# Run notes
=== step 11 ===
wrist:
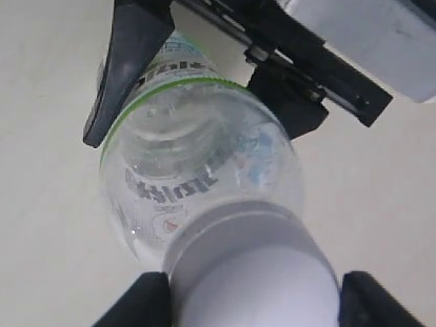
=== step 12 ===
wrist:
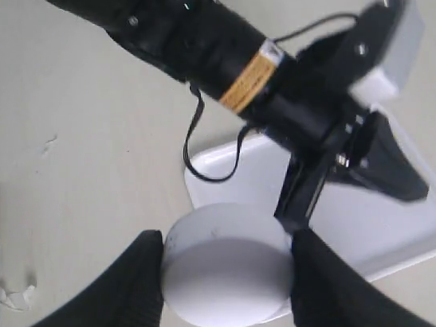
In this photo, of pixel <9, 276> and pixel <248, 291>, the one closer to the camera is pixel <248, 291>.
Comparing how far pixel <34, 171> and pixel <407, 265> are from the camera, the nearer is pixel <407, 265>.
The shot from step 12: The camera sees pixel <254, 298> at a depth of 8.0 centimeters.
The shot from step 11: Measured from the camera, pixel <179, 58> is 21.9 centimeters away.
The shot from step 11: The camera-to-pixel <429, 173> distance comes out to 43.5 centimeters.
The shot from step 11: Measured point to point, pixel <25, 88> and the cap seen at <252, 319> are 23.7 centimeters apart.
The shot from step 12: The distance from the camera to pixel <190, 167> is 46.1 centimeters.
